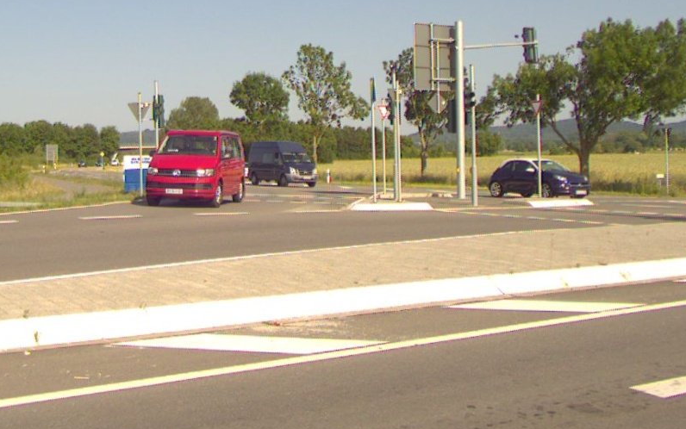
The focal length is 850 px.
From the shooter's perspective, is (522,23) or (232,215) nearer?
(232,215)

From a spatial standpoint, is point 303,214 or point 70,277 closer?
point 70,277

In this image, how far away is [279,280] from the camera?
8.15 m

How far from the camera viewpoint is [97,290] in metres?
7.26

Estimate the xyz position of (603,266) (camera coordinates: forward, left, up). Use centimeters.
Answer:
(1056, -285, -54)

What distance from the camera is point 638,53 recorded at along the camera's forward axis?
50957 millimetres

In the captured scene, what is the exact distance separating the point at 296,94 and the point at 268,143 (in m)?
26.6

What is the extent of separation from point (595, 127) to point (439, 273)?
47.6 metres

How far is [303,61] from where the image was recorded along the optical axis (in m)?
77.4

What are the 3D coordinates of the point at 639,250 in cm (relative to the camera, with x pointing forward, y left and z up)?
(1154, -351, -39)

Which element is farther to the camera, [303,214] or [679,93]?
[679,93]

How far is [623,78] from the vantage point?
5794 centimetres

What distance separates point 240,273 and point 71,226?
234 inches

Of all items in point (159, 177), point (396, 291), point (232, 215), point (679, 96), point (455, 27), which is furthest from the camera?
point (679, 96)

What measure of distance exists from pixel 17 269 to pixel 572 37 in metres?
52.5

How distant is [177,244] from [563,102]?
47.5 metres

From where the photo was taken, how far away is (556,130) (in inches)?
2220

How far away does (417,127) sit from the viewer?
66471mm

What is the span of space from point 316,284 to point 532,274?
281 centimetres

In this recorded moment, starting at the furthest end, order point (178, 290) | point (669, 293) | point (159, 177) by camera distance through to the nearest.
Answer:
point (159, 177) > point (669, 293) > point (178, 290)

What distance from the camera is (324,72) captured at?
76.3m

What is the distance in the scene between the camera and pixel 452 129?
104 feet

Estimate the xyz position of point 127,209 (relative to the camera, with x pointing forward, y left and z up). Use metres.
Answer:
(17.15, 4.44, 0.06)
